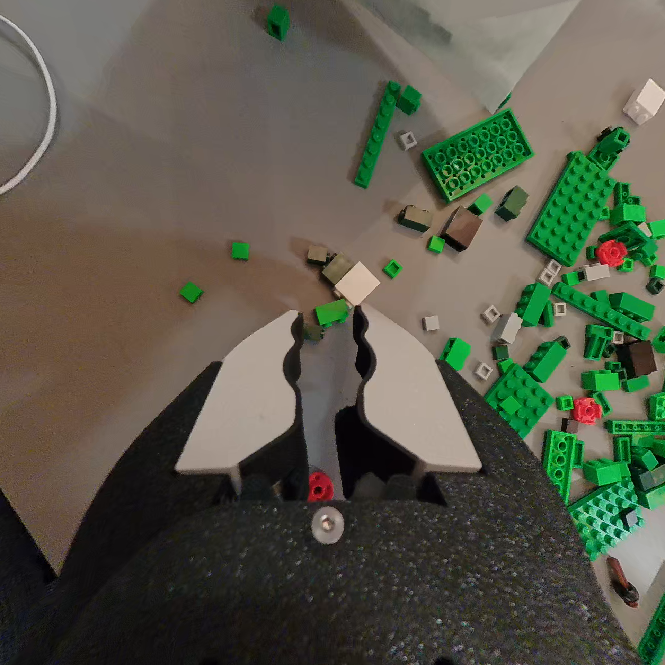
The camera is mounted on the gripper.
the point at [335, 648] depth estimate:
3.8 cm
viewer distance to the point at [10, 414]:
12.9 cm
distance camera to the point at [81, 220]:
13.7 cm
